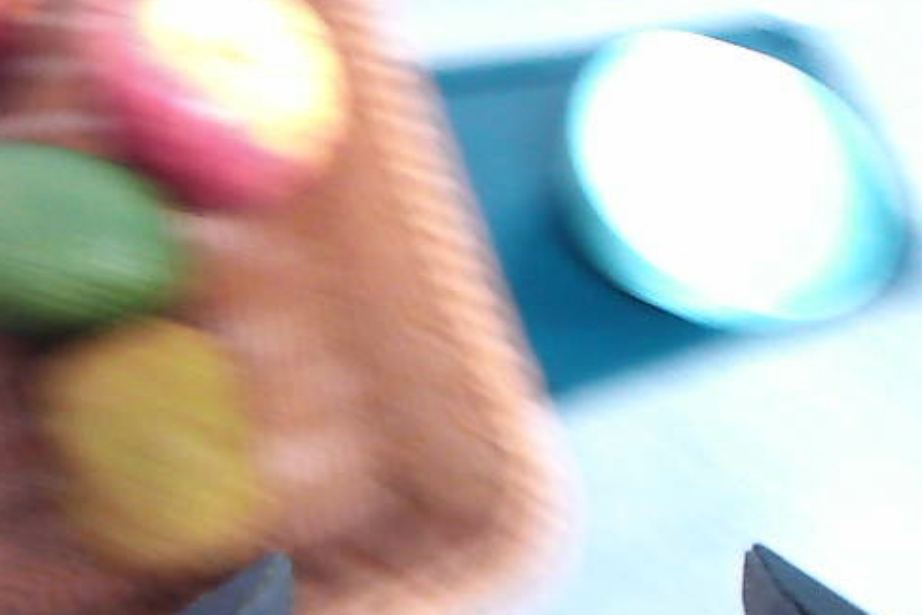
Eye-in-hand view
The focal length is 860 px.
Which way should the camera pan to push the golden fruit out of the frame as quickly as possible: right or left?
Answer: right
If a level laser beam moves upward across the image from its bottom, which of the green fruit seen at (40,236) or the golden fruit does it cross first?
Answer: the golden fruit
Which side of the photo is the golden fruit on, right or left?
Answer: left
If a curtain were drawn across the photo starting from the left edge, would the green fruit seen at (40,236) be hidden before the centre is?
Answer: yes
